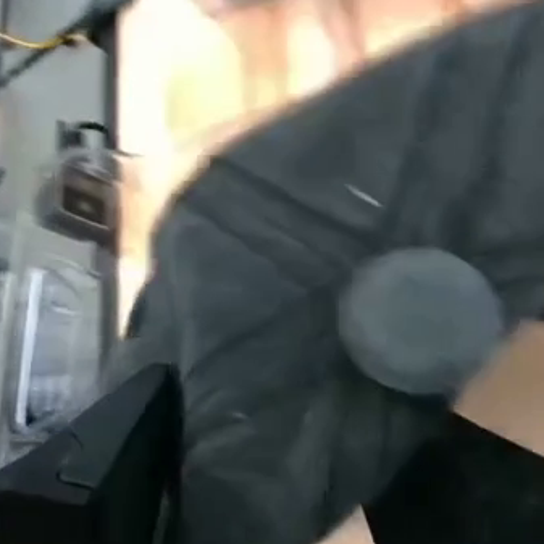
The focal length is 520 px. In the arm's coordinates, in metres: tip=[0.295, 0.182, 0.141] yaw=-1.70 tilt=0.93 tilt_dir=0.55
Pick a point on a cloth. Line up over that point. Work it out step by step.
Cloth: at (499, 147)
Going straight down, the gripper lands at: (249, 381)
Error right in the picture: about 0.054 m
Error up in the picture: about 0.028 m
Picture right, in the arm's axes = (cos(yaw), sin(yaw)) = (cos(-1.70), sin(-1.70)) = (-0.129, -0.992)
Picture up, in the arm's axes = (-sin(yaw), cos(yaw)) = (0.992, -0.129)
Move = error right * picture right + error up * picture up = 0.054 * (-0.129, -0.992) + 0.028 * (0.992, -0.129) = (0.021, -0.057) m
Target = tip + move = (0.295, 0.182) + (0.021, -0.057) = (0.316, 0.125) m
Distance to move = sqrt(0.021^2 + (-0.057)^2) = 0.061 m
Already lined up (within 0.02 m)? 0.061 >= 0.02, so no
